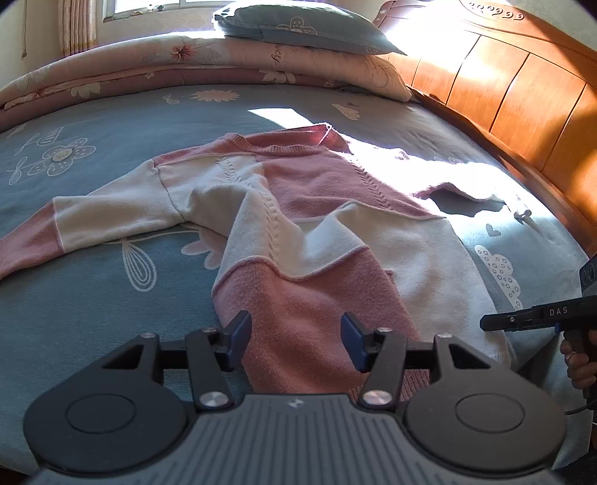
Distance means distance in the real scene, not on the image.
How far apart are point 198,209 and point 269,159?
18.8 centimetres

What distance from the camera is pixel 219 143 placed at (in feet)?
1.494

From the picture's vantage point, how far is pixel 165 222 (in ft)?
1.037

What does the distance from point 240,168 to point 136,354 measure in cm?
38.4

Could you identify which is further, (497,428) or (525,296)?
(525,296)

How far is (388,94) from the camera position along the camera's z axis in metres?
0.982

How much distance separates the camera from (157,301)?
0.818 ft

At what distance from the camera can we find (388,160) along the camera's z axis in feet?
1.677

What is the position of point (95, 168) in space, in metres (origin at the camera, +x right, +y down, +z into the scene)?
(-0.362, -0.152, 0.393)

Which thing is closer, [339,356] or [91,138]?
[339,356]

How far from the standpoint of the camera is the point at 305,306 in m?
0.236

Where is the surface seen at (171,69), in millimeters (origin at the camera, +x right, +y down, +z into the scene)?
(-430, -637, 747)

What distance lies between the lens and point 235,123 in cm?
56.9

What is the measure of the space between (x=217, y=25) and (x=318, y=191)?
804 millimetres

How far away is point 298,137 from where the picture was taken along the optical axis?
1.701ft

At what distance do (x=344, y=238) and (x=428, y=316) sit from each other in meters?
0.128

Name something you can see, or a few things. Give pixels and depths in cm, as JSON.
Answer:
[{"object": "blue bed sheet", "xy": [93, 298], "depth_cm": 23.4}, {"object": "pillow", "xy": [298, 26], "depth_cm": 73.5}, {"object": "wooden headboard", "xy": [503, 93], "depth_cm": 66.7}, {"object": "rolled quilt", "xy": [168, 63], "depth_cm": 72.4}]

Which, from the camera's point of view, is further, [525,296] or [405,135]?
[405,135]
